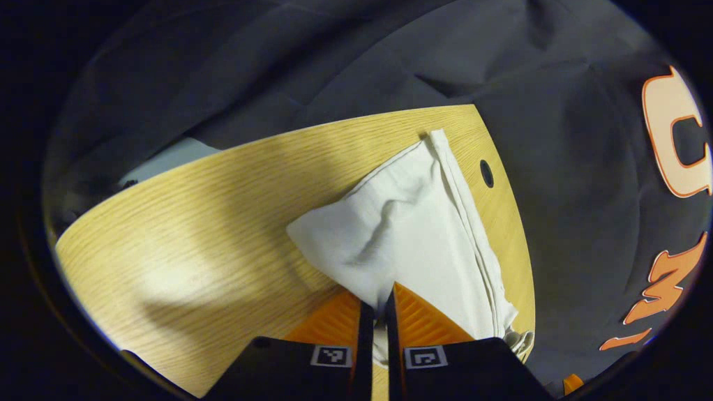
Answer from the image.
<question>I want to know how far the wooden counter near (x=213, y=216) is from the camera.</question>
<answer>10.2 centimeters</answer>
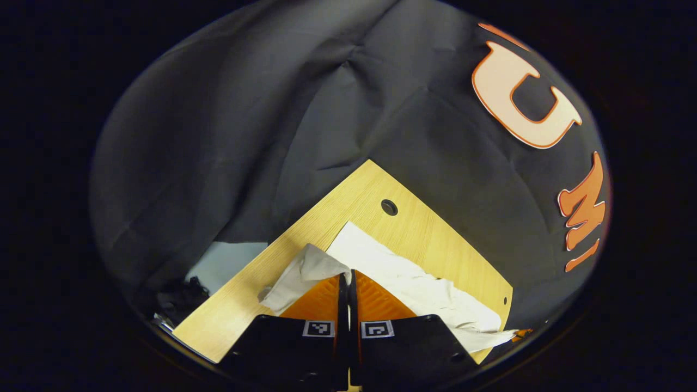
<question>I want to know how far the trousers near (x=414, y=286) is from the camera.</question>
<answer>34.0 centimeters</answer>
